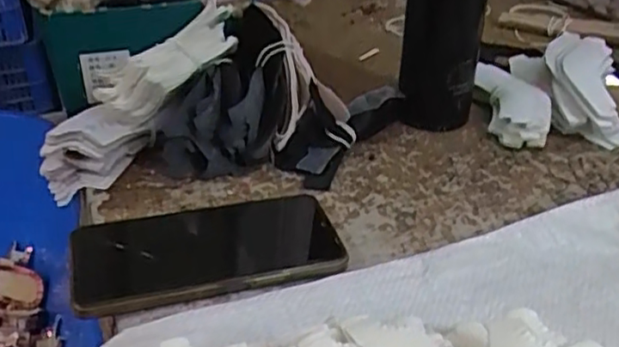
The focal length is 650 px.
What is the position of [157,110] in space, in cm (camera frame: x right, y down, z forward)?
(-12.0, -5.0, 51.2)

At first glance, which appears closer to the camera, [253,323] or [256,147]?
[253,323]

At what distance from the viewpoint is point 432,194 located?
48.3 centimetres

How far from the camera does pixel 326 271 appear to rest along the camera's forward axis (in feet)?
1.292

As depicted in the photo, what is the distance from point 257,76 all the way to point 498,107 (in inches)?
8.71

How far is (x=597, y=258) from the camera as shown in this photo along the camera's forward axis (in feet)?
1.368

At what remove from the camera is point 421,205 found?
0.469 m

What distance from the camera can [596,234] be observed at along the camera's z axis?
1.418 ft

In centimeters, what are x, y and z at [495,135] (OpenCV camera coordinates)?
(16.1, -3.3, 55.8)

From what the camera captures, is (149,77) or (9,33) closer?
(149,77)

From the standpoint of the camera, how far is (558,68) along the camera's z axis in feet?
1.894

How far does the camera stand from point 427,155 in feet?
1.752

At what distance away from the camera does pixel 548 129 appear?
1.748ft

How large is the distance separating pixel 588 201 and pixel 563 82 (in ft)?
0.516

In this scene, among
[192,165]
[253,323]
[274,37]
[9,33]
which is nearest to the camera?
[253,323]

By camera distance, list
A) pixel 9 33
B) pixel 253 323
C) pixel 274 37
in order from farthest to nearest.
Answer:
pixel 9 33 > pixel 274 37 > pixel 253 323

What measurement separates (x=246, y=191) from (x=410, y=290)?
0.156m

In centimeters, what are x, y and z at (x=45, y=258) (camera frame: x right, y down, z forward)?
(-29.9, 9.6, 73.1)

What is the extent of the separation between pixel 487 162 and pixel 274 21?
0.218 m

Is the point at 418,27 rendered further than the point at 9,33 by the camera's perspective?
No

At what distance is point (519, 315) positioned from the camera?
301 millimetres

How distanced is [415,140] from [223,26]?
7.58 inches

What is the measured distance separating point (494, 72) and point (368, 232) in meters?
0.278
